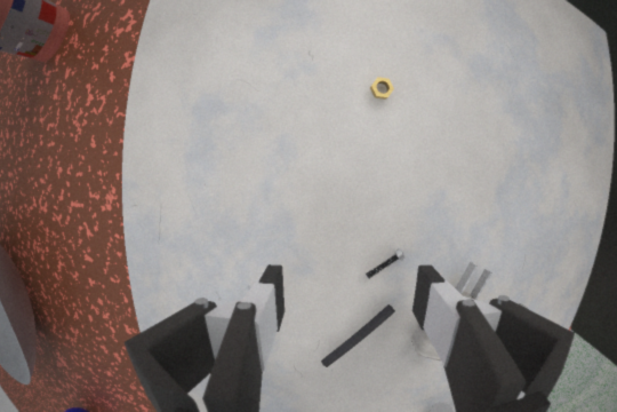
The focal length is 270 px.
Question: how much further does the gripper need to advance to be level with the point at <328, 30>
No need to be exact.
Answer: 2 cm forward.

Question: Depth to the bolt @ <386, 263>, please. No need to be exact.
Answer: Roughly 14 cm from the viewpoint.

Question: Is the nut higher or lower than the gripper's aim point in the wrist camera, and by what distance? No need to be exact.
Answer: Roughly 9 cm up.

Question: Along the hand's own axes, what displacement gets it to the driver bit @ <359, 335>? No need to be exact.
Answer: The driver bit @ <359, 335> is 1 cm to the right, 4 cm down and 2 cm forward.

Question: Where does the bolt @ <386, 263> sit laterally compared with the fingertips? No need to be exact.
Answer: Looks like 2 cm to the right.

